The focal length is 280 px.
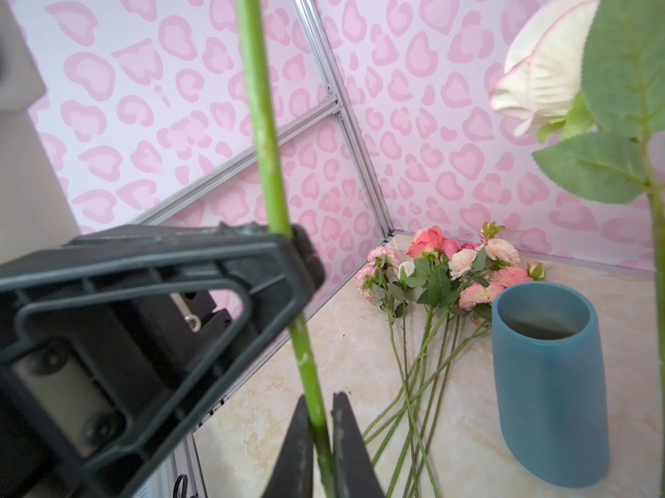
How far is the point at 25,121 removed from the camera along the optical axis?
85 millimetres

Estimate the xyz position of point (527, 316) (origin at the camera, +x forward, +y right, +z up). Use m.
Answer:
(0.283, 0.191, -0.062)

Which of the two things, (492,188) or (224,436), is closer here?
(224,436)

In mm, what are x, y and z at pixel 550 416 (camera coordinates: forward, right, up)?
(259, 195, -142)

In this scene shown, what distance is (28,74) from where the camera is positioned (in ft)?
0.272

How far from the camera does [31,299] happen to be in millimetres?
59

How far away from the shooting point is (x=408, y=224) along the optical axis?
852mm

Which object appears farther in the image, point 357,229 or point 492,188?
point 357,229

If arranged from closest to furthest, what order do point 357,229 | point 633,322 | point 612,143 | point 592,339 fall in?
point 612,143 → point 592,339 → point 633,322 → point 357,229

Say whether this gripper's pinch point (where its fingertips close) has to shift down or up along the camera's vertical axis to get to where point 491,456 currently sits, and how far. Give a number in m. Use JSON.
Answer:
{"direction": "down", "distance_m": 0.195}

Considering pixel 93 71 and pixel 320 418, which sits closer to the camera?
pixel 320 418

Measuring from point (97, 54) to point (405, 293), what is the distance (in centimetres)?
73.3

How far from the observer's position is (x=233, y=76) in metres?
0.606

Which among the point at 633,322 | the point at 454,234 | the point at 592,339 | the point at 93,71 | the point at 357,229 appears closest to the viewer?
the point at 592,339

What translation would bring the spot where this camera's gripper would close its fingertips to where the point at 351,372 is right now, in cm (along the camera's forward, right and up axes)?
(45.0, 4.1, -17.4)

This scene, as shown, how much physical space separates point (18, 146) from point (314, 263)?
0.334 ft

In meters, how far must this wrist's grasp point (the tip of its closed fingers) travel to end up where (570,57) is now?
0.202

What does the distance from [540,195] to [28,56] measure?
660 mm

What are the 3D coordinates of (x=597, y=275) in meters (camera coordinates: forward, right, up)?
(0.491, 0.448, -0.042)

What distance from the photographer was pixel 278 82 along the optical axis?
2.170ft

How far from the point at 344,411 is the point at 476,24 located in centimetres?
58.8

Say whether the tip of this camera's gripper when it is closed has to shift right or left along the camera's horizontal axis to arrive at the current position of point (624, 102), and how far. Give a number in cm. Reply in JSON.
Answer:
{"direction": "right", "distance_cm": 13.3}

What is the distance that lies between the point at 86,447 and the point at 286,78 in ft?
2.441

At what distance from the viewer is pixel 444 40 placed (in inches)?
20.05

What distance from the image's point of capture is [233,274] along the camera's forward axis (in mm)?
61

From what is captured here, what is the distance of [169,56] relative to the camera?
53.6 centimetres

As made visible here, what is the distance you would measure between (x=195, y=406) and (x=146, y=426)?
0.014m
